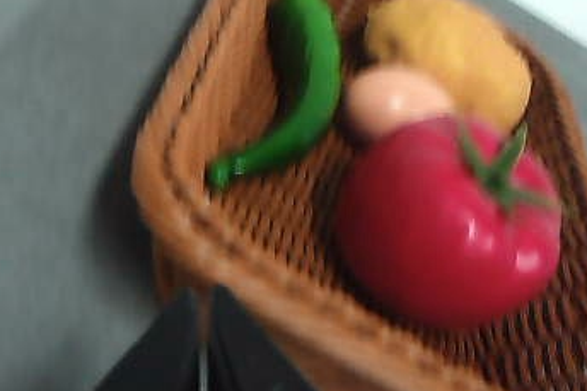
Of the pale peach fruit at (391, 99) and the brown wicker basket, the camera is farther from the pale peach fruit.
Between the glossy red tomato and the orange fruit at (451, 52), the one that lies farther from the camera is the orange fruit.
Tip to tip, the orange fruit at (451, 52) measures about 4 in.
